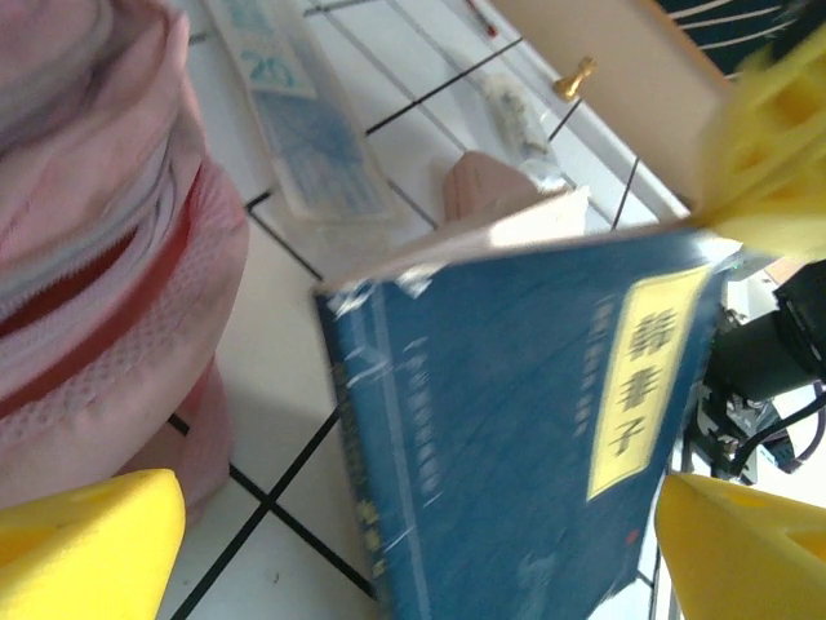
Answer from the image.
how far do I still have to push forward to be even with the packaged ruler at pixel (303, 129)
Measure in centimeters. 24.7 centimeters
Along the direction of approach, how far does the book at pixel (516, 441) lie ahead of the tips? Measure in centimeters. 5.1 centimeters
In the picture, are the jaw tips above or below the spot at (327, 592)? above
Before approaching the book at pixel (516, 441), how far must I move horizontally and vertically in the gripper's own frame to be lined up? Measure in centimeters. right: 3.0 centimeters, then down: 3.0 centimeters
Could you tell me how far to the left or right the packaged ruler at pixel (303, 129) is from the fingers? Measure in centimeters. left: 6.6 centimeters
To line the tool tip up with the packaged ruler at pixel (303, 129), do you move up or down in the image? up
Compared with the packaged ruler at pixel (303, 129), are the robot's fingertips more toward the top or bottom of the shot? bottom
